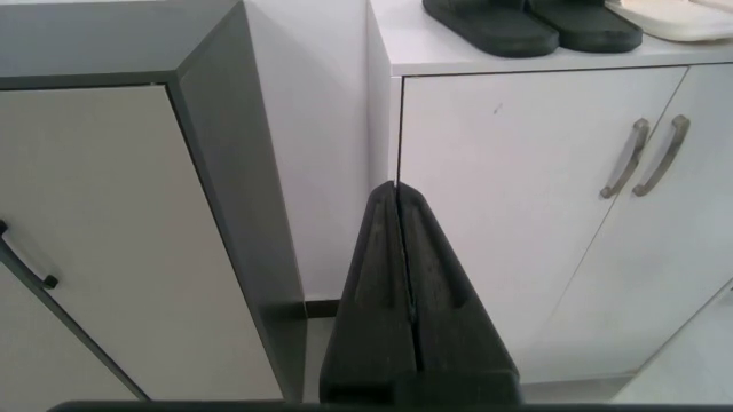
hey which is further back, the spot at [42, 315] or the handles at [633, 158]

the spot at [42, 315]

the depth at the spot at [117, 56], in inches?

~10.5 inches

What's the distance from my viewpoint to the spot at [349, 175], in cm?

~58.5 centimetres

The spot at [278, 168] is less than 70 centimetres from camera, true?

yes

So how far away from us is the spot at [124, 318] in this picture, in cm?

~42.0 centimetres

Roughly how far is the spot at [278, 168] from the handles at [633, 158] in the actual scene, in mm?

~439 millimetres

